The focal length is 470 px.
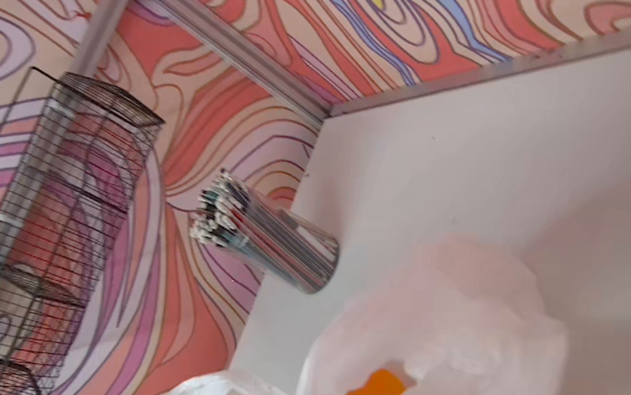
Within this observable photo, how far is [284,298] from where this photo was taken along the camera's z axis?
0.694 m

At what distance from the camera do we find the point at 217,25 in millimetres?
760

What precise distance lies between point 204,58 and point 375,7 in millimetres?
300

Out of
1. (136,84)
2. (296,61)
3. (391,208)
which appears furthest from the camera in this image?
(296,61)

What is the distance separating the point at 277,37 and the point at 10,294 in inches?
20.38

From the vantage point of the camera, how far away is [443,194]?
1.799ft

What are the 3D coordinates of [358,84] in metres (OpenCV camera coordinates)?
(0.065, -0.166, 0.780)

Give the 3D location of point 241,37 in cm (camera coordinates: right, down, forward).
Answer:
(-12.4, -23.8, 78.0)

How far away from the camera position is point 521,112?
1.698ft

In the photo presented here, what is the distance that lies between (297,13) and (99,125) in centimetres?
31.6

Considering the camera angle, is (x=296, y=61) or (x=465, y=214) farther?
(x=296, y=61)

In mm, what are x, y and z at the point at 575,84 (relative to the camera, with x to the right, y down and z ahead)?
(245, -98, 484)

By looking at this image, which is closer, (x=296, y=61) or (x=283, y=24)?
(x=283, y=24)

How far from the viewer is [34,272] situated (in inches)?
24.16

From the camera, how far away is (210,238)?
0.563 m

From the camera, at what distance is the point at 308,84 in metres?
0.842

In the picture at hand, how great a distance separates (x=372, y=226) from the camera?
0.617 meters

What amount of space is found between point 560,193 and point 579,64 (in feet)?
0.432

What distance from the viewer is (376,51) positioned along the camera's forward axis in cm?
68.8

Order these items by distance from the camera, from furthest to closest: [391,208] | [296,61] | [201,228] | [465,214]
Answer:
[296,61], [391,208], [201,228], [465,214]

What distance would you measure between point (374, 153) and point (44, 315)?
0.508 metres

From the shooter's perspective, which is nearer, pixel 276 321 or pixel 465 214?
pixel 465 214

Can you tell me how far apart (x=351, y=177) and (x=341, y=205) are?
0.140 ft
